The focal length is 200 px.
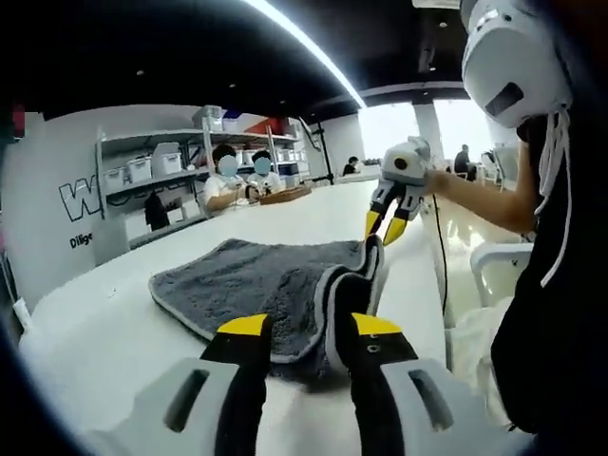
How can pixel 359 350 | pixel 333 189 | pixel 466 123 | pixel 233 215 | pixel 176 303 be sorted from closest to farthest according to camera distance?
pixel 359 350 → pixel 176 303 → pixel 233 215 → pixel 333 189 → pixel 466 123

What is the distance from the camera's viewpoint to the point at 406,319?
165 mm

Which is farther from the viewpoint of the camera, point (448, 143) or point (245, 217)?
point (448, 143)

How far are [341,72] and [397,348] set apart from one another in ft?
12.299

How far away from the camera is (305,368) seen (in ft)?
0.402

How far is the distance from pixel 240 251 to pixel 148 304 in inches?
8.53

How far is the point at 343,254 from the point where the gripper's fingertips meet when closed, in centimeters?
17.9

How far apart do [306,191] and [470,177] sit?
423.2 cm

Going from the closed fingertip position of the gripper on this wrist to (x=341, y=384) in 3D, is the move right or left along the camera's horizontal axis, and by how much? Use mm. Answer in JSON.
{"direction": "right", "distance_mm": 27}

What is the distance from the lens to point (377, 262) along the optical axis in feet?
0.836

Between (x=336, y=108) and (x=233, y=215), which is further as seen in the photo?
(x=336, y=108)

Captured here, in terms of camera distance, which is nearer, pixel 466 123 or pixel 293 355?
pixel 293 355

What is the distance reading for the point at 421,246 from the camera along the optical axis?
0.308 meters

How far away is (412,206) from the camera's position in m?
0.293

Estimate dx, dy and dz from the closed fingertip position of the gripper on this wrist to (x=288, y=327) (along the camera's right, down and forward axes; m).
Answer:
(-0.014, 0.033, 0.030)

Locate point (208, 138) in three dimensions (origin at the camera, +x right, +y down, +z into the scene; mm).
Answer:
(-1324, -1193, 2262)

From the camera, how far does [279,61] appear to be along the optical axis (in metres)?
2.414

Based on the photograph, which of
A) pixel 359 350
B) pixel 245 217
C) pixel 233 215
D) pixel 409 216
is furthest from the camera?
pixel 233 215

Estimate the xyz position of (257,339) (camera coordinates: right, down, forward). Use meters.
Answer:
(-0.023, 0.051, 0.080)

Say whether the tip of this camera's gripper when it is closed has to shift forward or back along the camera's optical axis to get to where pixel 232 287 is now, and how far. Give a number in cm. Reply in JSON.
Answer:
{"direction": "forward", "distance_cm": 12.7}

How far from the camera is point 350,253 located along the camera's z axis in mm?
294

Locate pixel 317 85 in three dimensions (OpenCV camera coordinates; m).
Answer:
(0.211, -3.087, 3.568)

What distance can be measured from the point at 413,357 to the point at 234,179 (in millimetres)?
1891

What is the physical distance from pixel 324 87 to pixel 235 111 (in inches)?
81.02

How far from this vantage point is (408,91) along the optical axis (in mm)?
4085

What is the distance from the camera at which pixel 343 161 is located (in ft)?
19.343

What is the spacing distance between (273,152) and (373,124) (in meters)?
3.497
